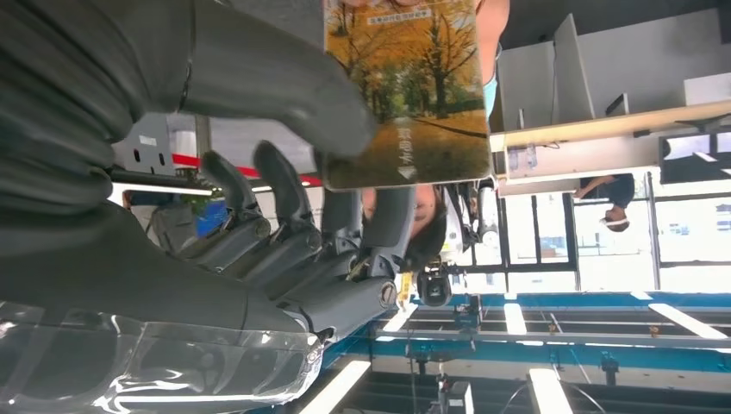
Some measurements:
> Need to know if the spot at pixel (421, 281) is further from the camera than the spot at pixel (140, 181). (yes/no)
Yes
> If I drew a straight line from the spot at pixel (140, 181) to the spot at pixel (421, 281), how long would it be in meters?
Around 1.60 meters
